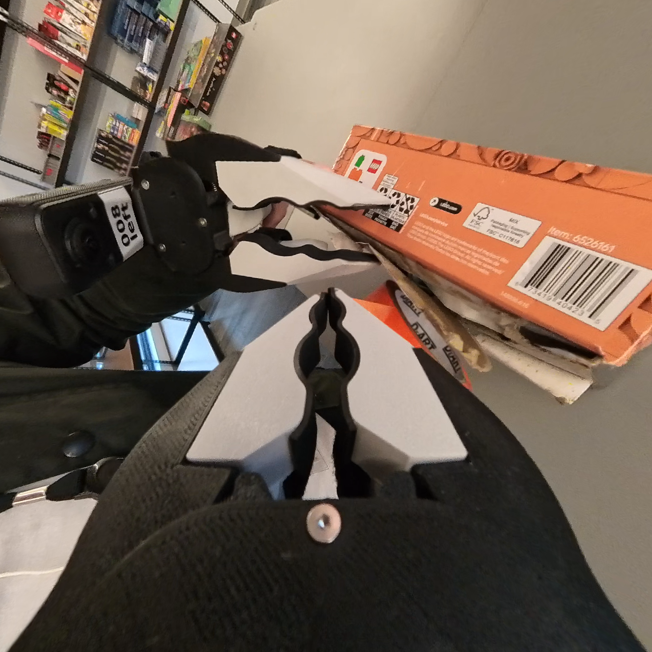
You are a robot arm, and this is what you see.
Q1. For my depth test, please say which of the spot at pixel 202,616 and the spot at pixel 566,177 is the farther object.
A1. the spot at pixel 566,177

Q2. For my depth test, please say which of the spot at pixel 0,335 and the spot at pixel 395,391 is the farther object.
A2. the spot at pixel 0,335

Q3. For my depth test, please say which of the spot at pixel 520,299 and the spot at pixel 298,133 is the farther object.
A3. the spot at pixel 298,133

